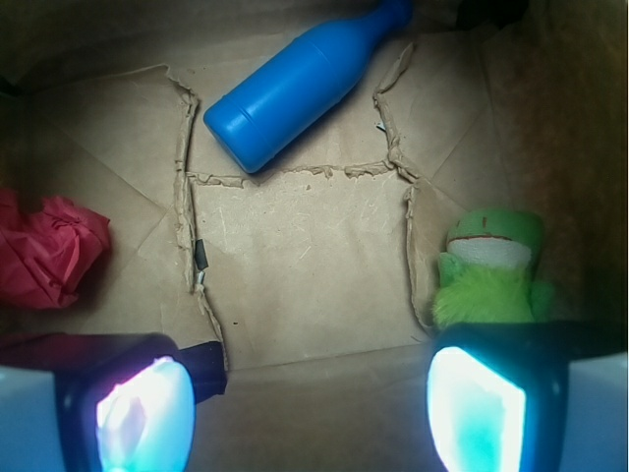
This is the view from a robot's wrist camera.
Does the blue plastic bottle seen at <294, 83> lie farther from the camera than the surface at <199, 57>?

no

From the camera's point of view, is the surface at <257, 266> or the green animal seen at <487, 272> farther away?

the surface at <257, 266>

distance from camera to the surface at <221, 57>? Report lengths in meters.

around 0.163 m

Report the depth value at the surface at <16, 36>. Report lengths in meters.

around 0.130 m

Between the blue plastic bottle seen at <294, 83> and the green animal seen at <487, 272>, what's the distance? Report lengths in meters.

around 0.111 m

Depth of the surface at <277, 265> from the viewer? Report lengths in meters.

around 0.158 m

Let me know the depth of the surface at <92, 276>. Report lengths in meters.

around 0.155 m

